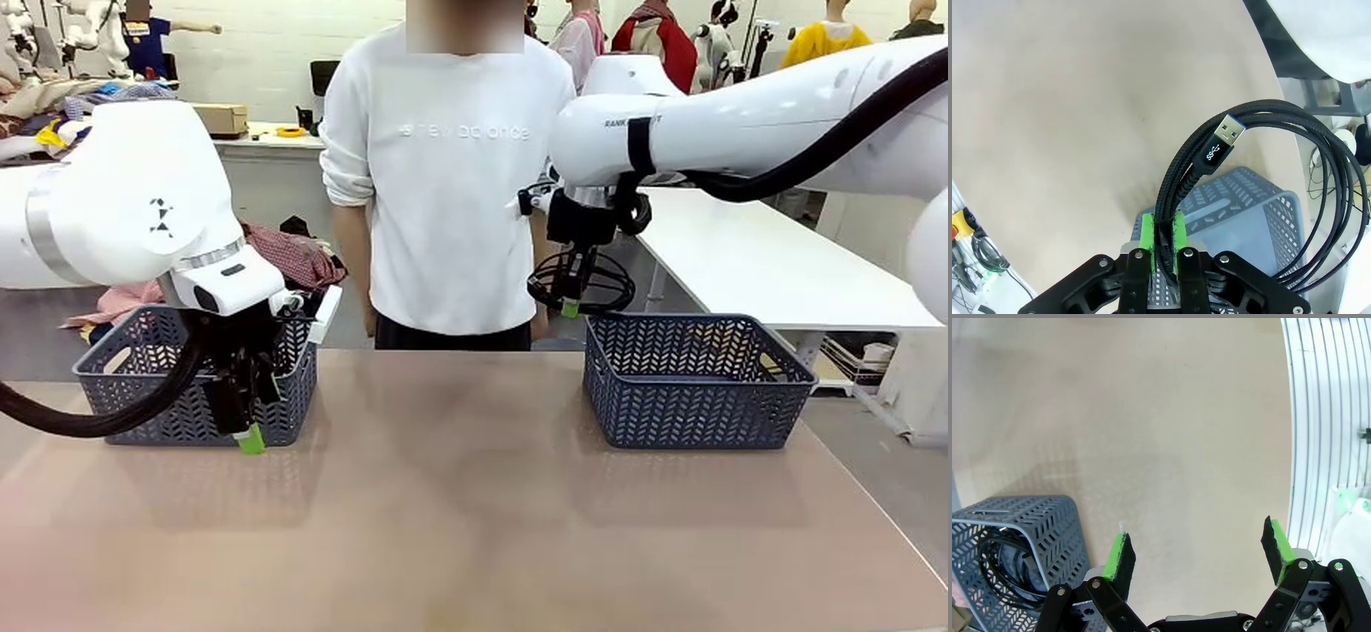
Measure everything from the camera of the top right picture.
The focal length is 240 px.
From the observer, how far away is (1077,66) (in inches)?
11.62

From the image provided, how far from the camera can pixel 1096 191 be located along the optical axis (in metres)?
0.351

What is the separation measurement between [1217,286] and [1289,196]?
17.7 centimetres

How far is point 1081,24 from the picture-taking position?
10.92 inches

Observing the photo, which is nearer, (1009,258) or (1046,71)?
(1046,71)

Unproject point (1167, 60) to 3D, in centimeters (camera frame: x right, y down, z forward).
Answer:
(0.8, -13.7, 29.9)

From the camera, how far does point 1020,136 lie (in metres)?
0.319

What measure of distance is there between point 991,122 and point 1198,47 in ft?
1.111

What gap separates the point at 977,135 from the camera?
0.314 m

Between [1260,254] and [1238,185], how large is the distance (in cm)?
20.4

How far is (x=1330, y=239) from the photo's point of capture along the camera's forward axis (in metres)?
0.133

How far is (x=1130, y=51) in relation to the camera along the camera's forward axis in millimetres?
293

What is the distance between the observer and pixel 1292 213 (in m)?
0.248

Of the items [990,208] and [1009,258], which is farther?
[1009,258]

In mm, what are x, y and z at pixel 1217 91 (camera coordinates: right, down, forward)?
(77, -97, 314)

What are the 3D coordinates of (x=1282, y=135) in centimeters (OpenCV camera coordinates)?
(18.8, -4.1, 33.6)

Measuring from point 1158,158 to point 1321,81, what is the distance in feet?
4.187

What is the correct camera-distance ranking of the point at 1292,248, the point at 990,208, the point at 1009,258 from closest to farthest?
1. the point at 1292,248
2. the point at 990,208
3. the point at 1009,258

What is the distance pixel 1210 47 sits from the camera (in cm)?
29.5

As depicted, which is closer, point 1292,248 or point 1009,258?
point 1292,248

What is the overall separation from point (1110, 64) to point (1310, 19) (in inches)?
10.76

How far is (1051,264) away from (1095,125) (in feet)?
0.937

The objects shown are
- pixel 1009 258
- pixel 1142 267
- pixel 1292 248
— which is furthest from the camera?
pixel 1009 258
